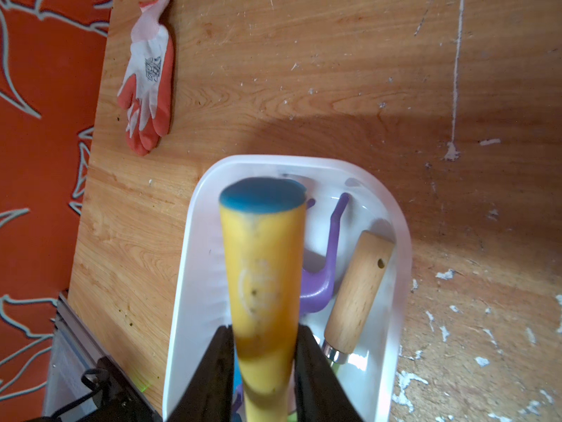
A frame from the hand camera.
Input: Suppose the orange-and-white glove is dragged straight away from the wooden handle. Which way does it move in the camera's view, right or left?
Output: left
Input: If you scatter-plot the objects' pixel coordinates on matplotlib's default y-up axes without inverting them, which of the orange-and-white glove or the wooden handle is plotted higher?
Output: the wooden handle
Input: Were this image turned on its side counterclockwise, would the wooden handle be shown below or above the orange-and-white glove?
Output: above
